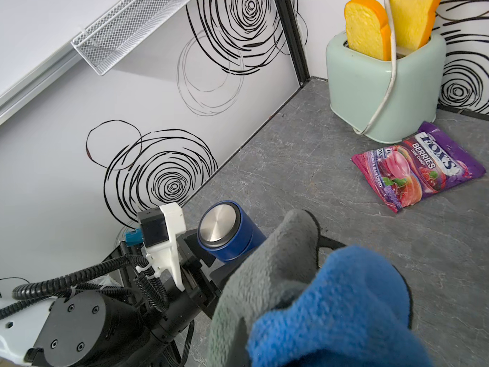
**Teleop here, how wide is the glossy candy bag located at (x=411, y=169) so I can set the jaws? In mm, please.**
106

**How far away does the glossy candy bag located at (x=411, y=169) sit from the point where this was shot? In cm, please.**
41.9

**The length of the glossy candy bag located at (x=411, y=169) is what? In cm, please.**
16.4

